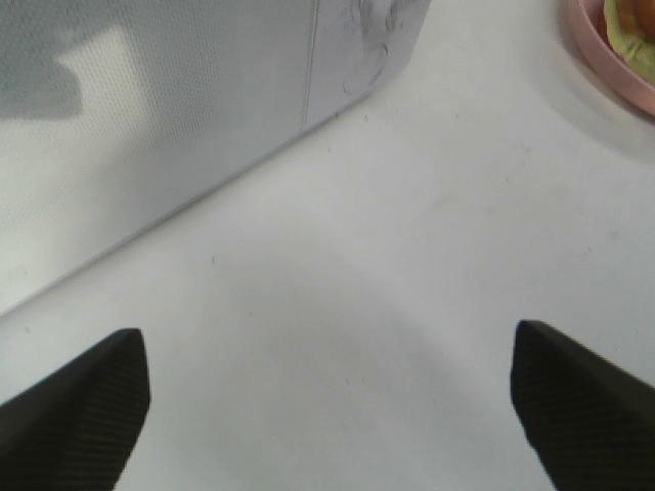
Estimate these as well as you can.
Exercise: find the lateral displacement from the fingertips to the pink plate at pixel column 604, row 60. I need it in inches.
9 inches to the right
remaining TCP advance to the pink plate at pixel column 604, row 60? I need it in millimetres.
326 millimetres
